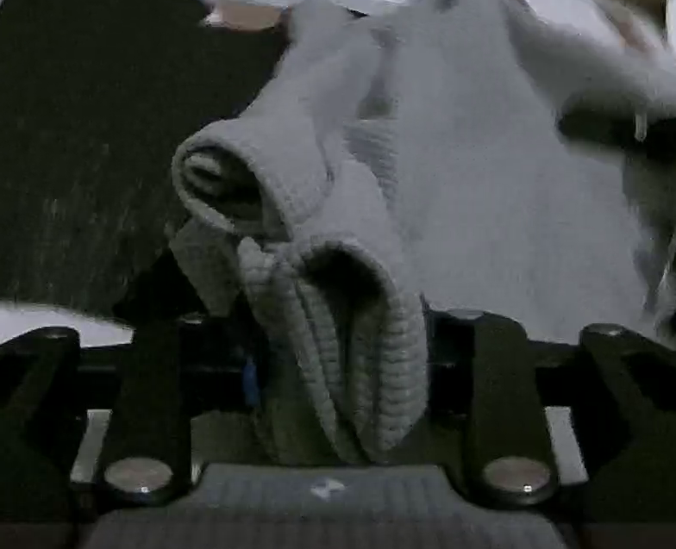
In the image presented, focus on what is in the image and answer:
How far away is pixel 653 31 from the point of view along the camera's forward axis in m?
0.615

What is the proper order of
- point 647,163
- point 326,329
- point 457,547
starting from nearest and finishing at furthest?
1. point 457,547
2. point 326,329
3. point 647,163

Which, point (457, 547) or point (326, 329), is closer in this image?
point (457, 547)

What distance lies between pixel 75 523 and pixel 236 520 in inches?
0.64

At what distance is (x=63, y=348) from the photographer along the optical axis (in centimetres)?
8.9

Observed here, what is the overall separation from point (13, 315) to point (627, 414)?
15.3cm

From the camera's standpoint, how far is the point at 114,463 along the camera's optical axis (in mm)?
68

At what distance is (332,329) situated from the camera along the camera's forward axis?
113 mm

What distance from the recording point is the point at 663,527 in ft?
0.185

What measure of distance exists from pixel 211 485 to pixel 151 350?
0.033m

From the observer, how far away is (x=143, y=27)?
24.3cm

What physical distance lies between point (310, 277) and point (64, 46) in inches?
6.56

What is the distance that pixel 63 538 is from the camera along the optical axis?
0.182ft

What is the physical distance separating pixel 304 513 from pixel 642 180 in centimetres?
21.5

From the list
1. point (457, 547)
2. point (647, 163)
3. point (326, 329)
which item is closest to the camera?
point (457, 547)

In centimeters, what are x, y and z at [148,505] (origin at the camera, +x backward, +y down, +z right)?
(-6.4, 2.5, -2.0)

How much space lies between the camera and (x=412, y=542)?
5.9cm

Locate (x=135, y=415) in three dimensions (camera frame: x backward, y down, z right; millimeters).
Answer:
(-77, 19, -25)

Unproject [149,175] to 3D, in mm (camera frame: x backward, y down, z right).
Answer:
(-209, -32, -63)

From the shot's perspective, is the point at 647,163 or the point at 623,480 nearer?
the point at 623,480

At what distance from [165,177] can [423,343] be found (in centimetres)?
13.7

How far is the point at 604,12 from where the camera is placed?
0.565 metres
